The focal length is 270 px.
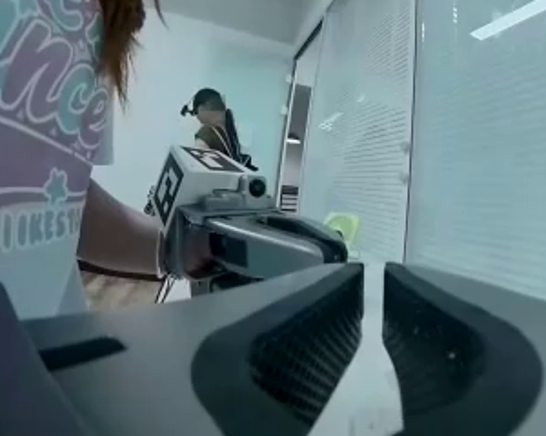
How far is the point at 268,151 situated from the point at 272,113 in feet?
1.229

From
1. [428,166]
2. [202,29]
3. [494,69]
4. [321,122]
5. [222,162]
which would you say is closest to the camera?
[222,162]

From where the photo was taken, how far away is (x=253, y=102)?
2.556 meters

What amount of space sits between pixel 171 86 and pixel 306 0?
156.6 centimetres

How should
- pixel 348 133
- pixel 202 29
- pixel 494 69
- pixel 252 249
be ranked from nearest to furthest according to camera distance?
1. pixel 252 249
2. pixel 494 69
3. pixel 348 133
4. pixel 202 29

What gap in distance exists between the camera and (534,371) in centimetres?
3.7

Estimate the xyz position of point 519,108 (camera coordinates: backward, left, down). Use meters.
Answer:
(-0.360, -0.475, -0.194)

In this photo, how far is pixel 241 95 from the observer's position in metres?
2.531

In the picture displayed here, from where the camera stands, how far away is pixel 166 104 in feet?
8.145

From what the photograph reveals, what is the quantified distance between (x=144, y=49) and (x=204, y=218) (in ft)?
9.393

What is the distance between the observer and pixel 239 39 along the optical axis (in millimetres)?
2415

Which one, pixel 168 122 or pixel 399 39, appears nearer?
pixel 399 39

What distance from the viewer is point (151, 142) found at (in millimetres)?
2549

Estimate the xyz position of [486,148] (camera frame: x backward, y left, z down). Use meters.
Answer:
(-0.456, -0.453, -0.130)

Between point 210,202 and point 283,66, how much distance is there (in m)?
2.699

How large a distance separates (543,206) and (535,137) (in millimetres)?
136

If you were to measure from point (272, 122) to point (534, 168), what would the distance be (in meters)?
2.466

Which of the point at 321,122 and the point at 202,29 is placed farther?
the point at 202,29

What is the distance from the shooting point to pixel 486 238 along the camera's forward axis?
18.80 inches

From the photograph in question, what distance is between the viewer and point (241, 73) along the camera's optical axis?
8.165 feet

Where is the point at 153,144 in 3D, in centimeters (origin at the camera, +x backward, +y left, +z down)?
(-255.3, 111.6, -61.3)

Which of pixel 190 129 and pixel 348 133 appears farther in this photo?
pixel 190 129

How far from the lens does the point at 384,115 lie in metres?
0.868
